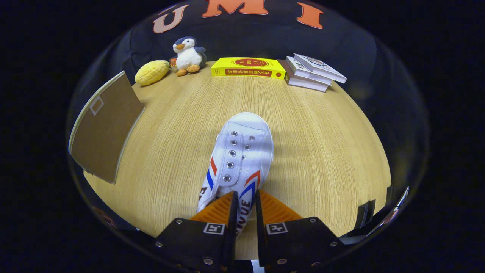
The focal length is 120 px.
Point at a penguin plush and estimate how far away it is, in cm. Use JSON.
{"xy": [188, 55], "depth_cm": 33.3}
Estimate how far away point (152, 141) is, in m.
0.207
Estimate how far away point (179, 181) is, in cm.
16.4
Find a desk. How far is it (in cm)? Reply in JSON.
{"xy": [322, 144], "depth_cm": 21.1}
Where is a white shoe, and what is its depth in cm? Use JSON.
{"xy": [238, 159], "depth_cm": 14.5}
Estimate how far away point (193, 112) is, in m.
0.255
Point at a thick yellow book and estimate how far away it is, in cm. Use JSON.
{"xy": [248, 67], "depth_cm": 34.4}
